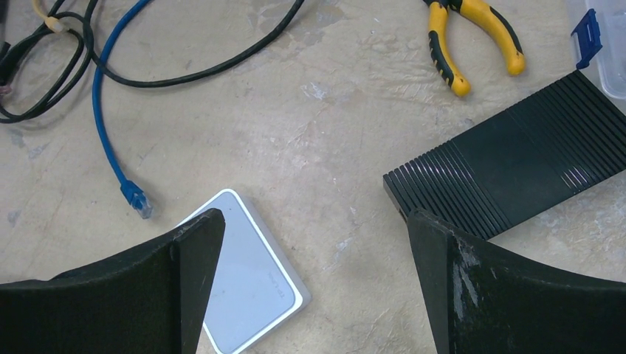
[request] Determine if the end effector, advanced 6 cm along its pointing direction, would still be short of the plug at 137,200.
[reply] yes
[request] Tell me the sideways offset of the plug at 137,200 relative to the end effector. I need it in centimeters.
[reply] 14.8 cm to the left, roughly.
